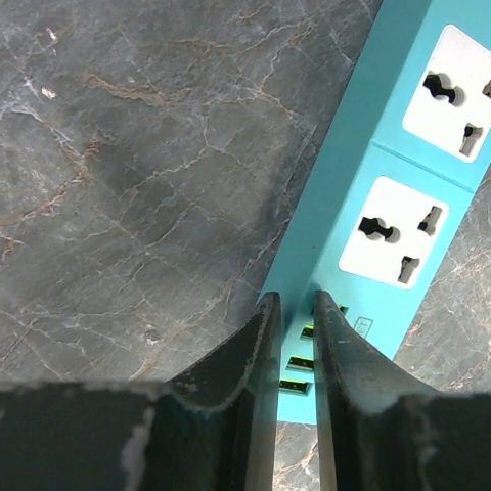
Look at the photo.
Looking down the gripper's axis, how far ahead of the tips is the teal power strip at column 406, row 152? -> The teal power strip is 3.1 cm ahead.
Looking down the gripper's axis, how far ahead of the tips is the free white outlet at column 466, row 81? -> The free white outlet at column 466, row 81 is 4.8 cm ahead.
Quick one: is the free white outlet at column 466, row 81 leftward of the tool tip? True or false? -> false
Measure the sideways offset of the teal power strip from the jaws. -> Roughly 3.6 cm to the right for the teal power strip.
